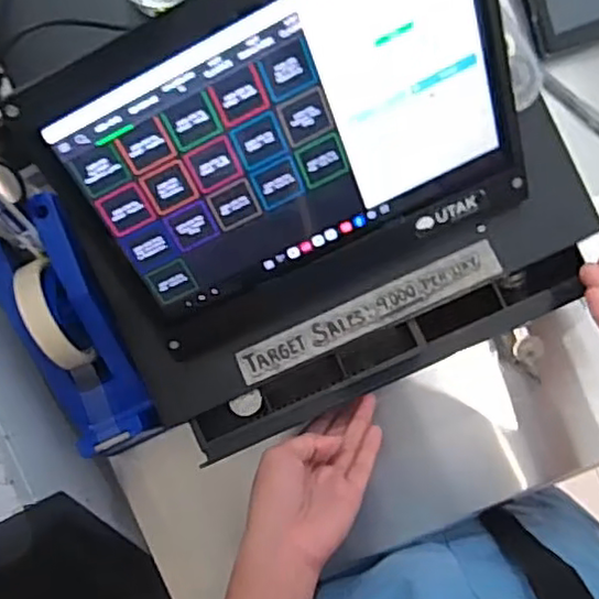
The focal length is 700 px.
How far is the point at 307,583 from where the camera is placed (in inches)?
16.33

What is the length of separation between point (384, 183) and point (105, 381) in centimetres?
28.4

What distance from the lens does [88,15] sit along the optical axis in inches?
23.31

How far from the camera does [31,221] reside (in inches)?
20.55

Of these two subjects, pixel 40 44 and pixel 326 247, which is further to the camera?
pixel 40 44

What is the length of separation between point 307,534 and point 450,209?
0.749 ft

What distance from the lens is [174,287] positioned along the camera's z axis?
46.0 centimetres

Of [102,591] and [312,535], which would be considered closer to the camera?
[312,535]

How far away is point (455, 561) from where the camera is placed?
545 mm

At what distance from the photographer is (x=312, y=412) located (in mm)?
519

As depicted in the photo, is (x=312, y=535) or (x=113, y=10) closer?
(x=312, y=535)

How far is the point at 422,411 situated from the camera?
3.864 ft

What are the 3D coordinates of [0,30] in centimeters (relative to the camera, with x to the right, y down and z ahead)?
(-23.5, -20.7, 56.0)

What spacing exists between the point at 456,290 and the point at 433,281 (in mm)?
17

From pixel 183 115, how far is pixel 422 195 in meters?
0.162

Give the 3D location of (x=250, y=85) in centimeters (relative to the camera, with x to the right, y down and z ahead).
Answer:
(-2.9, -11.5, 40.2)

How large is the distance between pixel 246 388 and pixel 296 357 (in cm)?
4.3

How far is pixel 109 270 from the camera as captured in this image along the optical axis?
0.470 m

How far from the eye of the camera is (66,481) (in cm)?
54.7

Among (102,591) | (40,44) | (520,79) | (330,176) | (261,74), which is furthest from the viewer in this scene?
(102,591)

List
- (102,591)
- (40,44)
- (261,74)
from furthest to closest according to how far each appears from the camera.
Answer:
(102,591) → (40,44) → (261,74)

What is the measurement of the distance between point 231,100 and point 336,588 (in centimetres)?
37.9

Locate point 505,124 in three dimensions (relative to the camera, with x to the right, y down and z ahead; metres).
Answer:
(0.121, -0.101, 0.449)
